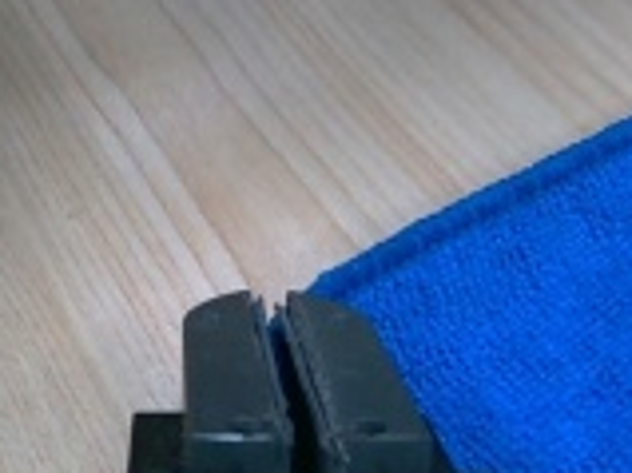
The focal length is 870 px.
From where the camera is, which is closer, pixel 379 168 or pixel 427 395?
pixel 427 395

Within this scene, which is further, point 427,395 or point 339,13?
point 339,13

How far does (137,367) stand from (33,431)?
1.9 centimetres

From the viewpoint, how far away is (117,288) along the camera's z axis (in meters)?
0.143

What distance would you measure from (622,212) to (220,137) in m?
0.071

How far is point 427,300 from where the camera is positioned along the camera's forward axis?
0.144m

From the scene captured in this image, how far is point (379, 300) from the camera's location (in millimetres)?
144

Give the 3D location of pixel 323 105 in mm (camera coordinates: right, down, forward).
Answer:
(1, -24, 167)

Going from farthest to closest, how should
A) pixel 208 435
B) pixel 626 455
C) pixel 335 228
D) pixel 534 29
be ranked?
pixel 534 29 → pixel 335 228 → pixel 626 455 → pixel 208 435

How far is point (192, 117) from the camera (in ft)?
0.541

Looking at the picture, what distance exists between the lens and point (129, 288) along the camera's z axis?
14.3cm

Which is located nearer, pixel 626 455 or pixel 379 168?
pixel 626 455

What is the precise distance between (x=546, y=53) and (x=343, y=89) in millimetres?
40

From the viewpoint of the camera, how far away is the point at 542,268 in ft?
0.487

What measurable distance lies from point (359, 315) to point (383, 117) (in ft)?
0.239

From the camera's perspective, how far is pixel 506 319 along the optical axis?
14.3 cm

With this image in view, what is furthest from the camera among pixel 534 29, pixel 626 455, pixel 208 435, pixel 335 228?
pixel 534 29

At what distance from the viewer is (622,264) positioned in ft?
0.489

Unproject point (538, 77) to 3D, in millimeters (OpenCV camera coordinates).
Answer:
(41, -29, 172)

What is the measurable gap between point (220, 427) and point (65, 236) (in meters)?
0.082

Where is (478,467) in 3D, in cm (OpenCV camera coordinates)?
(2.3, 3.4, 12.8)

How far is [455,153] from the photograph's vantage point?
0.162 meters

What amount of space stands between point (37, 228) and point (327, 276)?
0.052 meters
